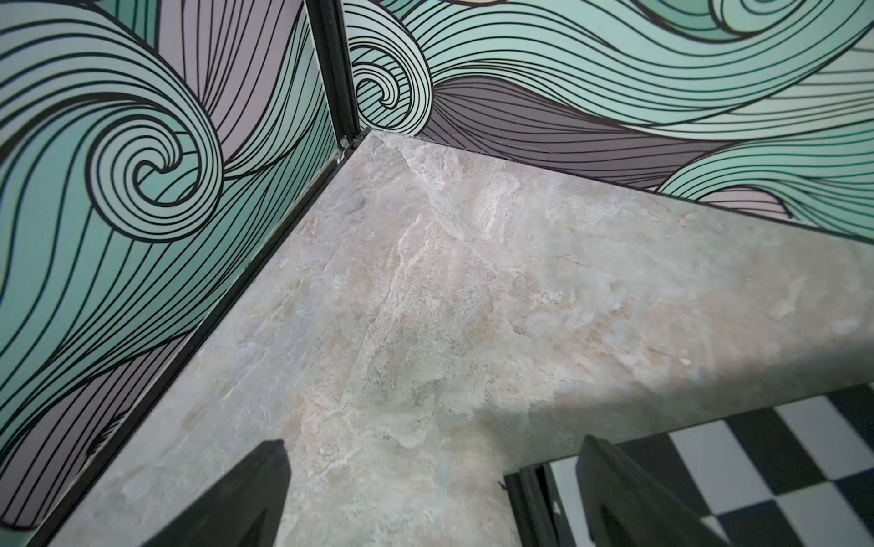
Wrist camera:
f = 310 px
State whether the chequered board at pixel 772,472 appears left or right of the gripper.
Confirmed: right.

